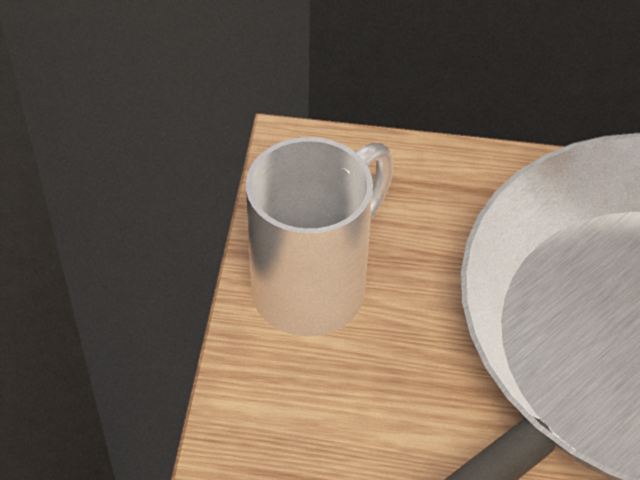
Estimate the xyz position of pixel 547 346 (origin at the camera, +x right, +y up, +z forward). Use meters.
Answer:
(0.127, -0.060, 0.687)

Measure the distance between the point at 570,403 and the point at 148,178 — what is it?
4.561 feet

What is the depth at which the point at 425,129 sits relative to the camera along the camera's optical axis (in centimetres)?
127.6

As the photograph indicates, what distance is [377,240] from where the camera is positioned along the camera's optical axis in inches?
29.05

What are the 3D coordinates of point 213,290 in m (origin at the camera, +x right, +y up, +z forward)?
(-0.160, -0.076, 1.843)

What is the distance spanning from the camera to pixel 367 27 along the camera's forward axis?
46.35 inches

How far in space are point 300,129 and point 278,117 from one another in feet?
0.059

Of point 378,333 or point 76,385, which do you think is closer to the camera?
point 378,333

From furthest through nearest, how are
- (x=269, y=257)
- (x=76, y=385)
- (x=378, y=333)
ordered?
1. (x=76, y=385)
2. (x=378, y=333)
3. (x=269, y=257)

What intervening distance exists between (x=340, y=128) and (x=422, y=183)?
69 mm

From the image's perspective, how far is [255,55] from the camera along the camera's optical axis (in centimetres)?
216.0

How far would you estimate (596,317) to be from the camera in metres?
0.700

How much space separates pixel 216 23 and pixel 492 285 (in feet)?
5.238

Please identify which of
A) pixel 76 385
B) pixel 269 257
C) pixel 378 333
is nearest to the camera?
pixel 269 257

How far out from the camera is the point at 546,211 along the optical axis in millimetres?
730

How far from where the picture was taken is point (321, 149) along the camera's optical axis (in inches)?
26.15

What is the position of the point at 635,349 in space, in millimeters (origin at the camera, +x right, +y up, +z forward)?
(176, -61, 687)

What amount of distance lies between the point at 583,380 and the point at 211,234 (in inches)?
50.30

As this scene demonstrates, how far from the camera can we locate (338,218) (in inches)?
27.69

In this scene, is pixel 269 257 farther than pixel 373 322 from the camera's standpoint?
No

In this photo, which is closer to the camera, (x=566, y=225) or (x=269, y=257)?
(x=269, y=257)

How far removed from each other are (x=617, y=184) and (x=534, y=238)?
0.063m

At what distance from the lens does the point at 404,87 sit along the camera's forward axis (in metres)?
1.233
